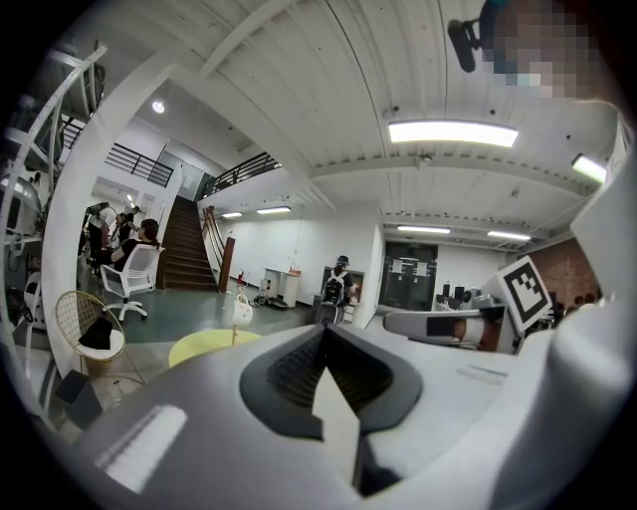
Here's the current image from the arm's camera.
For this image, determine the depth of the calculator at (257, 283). No calculator in view, so I can't say.
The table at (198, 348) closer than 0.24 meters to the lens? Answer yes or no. no
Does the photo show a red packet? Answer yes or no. no
